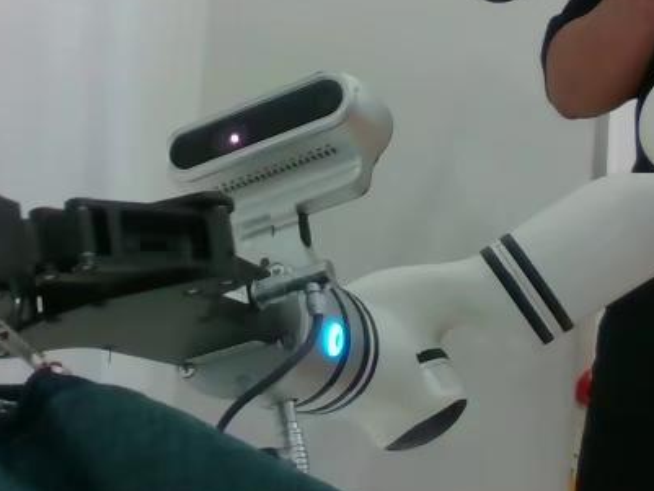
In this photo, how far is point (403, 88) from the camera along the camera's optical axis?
4.833 ft

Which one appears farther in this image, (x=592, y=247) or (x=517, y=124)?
(x=517, y=124)

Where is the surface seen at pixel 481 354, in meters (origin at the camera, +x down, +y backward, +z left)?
(0.159, -1.462, -0.224)

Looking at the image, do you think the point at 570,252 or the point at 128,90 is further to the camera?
the point at 128,90

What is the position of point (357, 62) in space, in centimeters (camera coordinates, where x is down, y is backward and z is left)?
(-26.9, -147.0, -4.5)

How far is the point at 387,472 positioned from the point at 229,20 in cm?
70.0

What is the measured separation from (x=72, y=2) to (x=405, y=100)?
0.605m

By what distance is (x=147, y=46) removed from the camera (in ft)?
4.036

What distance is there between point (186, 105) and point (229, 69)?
9.5 cm

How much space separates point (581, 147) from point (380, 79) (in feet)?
1.013

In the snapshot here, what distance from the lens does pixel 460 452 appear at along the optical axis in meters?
1.454

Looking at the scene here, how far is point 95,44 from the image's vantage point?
1.066m

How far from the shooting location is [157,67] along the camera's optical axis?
1.274 metres

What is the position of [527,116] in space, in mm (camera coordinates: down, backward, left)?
(-189, -1483, -292)

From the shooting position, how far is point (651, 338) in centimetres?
106.1

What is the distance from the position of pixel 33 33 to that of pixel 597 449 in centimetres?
73.9

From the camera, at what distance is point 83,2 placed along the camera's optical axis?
1023 mm

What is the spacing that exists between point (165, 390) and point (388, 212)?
1.372ft

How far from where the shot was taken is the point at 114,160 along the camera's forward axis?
1163 millimetres

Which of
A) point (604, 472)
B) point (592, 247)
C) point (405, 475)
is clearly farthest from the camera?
point (405, 475)

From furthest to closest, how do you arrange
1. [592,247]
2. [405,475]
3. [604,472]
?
[405,475], [604,472], [592,247]

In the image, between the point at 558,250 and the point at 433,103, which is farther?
the point at 433,103

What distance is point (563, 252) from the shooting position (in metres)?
0.592
